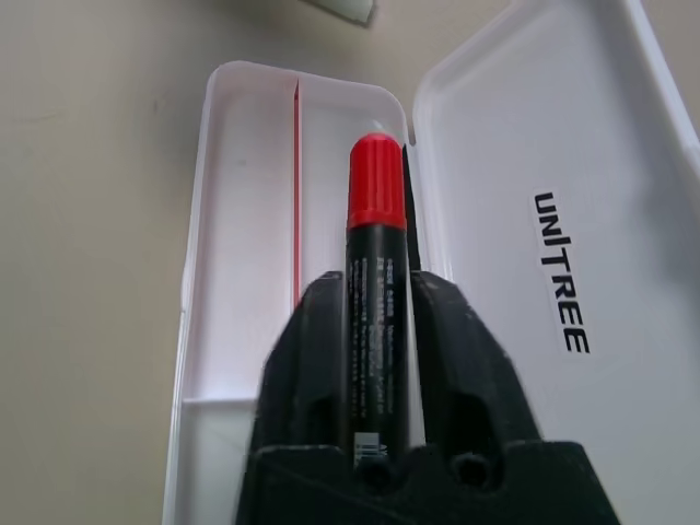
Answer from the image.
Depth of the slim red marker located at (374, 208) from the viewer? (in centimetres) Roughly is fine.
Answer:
The camera is 12 centimetres from the slim red marker located at (374, 208).
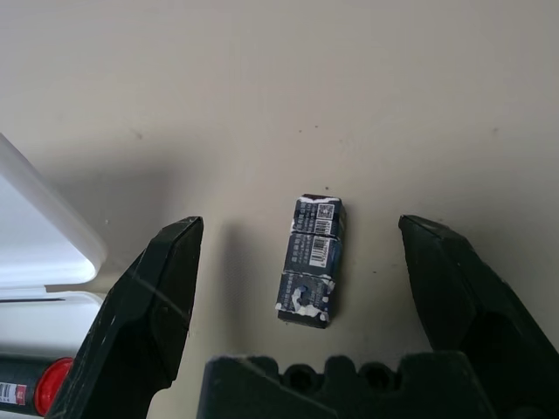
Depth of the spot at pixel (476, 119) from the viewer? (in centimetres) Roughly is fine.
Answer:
The camera is 13 centimetres from the spot at pixel (476, 119).
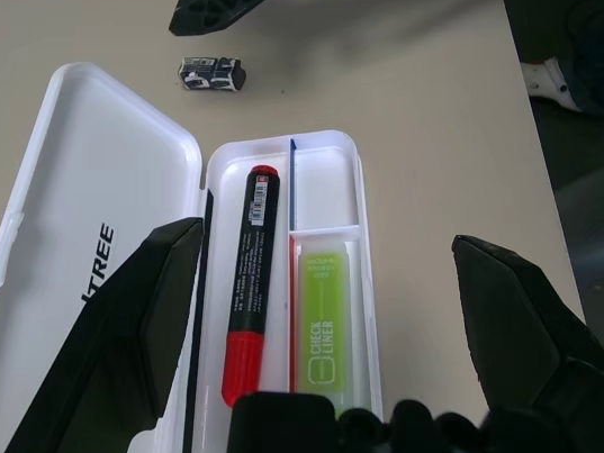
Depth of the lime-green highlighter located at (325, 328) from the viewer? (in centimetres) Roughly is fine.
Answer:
The camera is 20 centimetres from the lime-green highlighter located at (325, 328).
